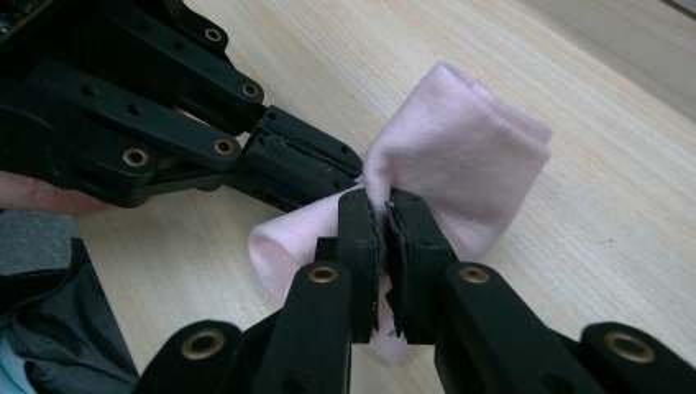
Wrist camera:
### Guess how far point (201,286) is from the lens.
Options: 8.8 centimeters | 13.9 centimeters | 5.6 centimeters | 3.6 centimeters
13.9 centimeters

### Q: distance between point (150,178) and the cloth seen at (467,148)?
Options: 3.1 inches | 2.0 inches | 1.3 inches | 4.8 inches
3.1 inches

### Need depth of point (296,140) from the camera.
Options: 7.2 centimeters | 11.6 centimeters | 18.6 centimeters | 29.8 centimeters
11.6 centimeters

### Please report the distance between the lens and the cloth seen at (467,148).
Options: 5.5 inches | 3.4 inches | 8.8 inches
3.4 inches

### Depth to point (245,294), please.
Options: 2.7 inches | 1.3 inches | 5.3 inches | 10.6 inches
5.3 inches

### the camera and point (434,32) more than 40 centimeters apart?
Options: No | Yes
No

